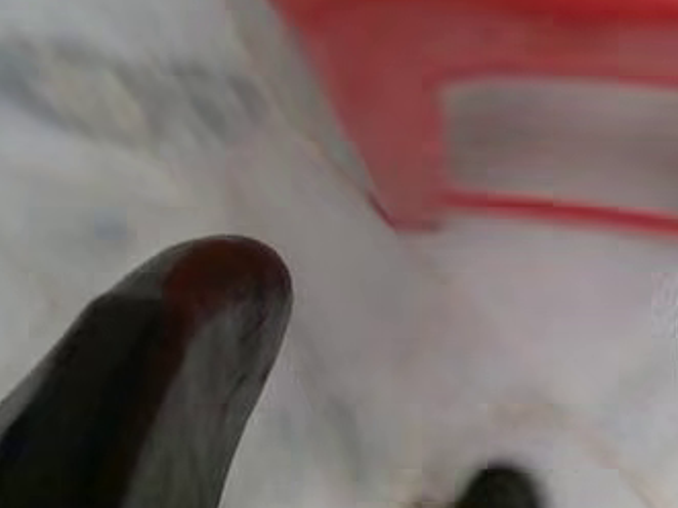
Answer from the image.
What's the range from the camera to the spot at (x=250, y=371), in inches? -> 3.8 in
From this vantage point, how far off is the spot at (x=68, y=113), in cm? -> 73.1 cm
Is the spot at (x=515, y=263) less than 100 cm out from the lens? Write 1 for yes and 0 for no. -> 1
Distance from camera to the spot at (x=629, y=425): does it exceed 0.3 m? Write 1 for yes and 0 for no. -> 1
